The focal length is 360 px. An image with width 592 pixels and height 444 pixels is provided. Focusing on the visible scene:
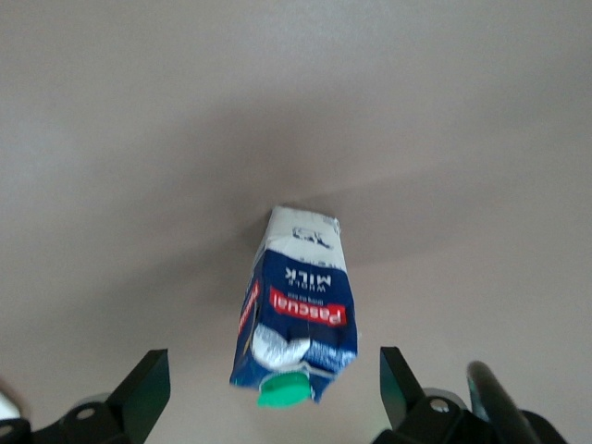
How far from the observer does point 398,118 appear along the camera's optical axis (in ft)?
1.170

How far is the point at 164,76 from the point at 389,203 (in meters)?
0.262

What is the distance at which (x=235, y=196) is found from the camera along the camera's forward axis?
386mm

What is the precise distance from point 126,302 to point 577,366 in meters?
0.613

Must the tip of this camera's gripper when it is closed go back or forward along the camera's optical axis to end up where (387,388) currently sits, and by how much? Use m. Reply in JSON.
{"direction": "back", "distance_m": 0.025}

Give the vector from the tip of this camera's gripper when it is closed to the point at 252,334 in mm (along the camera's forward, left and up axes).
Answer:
(60, 17, -10)

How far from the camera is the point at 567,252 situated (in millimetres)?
422

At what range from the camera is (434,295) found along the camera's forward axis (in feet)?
1.452

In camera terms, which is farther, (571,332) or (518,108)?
(571,332)

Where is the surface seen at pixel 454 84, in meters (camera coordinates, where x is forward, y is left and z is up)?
(0.344, -0.152, 0.135)

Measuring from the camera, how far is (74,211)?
388 mm

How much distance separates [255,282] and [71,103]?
25.5cm

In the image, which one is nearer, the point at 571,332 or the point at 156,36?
the point at 156,36

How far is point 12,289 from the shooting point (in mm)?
425

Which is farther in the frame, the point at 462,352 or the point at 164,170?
the point at 462,352

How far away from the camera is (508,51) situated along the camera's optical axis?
0.334m

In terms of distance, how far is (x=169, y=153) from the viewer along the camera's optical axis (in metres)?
0.365

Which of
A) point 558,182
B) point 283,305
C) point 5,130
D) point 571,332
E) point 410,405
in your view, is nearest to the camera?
point 410,405

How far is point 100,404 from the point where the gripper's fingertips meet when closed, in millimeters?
74

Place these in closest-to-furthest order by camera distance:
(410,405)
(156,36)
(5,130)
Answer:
(410,405) < (156,36) < (5,130)

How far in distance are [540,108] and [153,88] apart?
382 mm

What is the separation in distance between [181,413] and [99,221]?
0.307m

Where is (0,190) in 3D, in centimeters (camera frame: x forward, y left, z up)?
(37.6, 31.6, 3.5)

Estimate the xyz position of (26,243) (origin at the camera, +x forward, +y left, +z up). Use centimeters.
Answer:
(40.2, 30.8, -2.3)

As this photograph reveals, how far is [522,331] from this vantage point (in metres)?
0.468

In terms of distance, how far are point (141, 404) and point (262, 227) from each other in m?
0.285

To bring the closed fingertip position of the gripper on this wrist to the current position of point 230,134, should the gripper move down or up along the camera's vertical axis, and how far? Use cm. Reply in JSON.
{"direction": "up", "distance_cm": 14.9}
